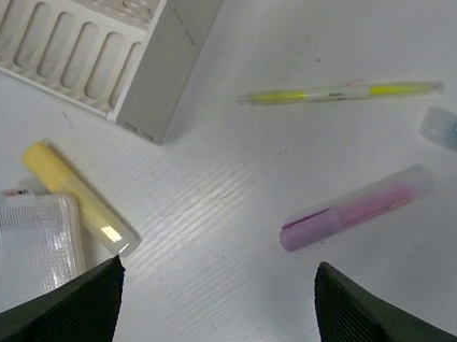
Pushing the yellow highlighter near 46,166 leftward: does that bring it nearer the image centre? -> No.
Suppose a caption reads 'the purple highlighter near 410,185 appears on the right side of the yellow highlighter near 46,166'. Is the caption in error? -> No.
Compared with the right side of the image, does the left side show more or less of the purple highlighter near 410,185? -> Less.
